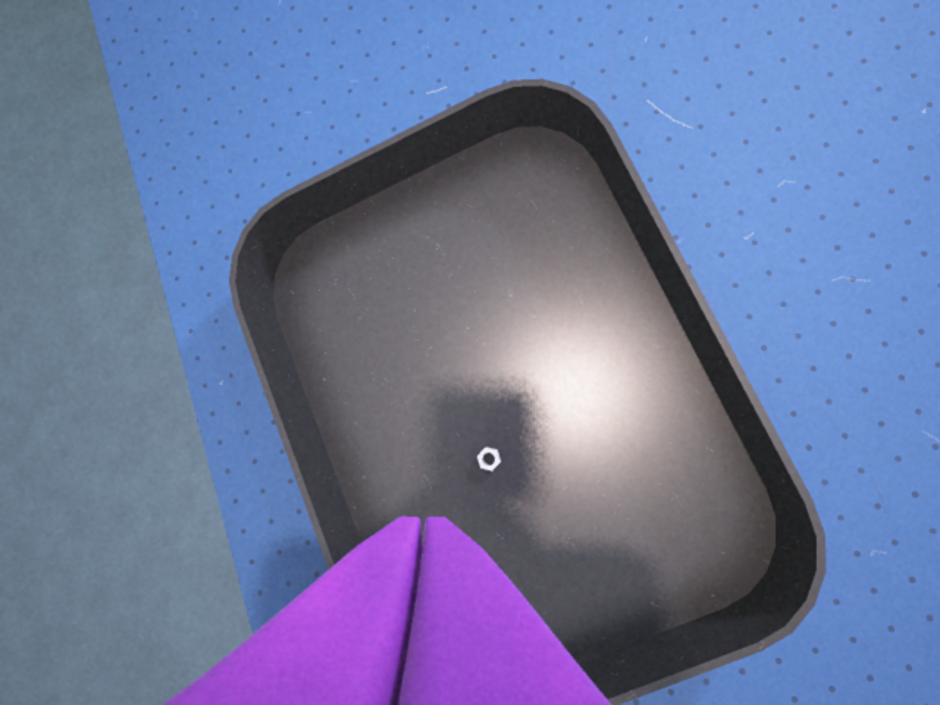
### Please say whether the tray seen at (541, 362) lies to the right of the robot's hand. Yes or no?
Yes

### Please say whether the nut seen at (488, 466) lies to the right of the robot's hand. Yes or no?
Yes

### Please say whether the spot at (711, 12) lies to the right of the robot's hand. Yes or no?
Yes

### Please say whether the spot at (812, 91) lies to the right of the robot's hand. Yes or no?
Yes

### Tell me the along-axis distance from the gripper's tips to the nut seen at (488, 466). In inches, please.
4.7 inches

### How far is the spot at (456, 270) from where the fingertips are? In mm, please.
175 millimetres

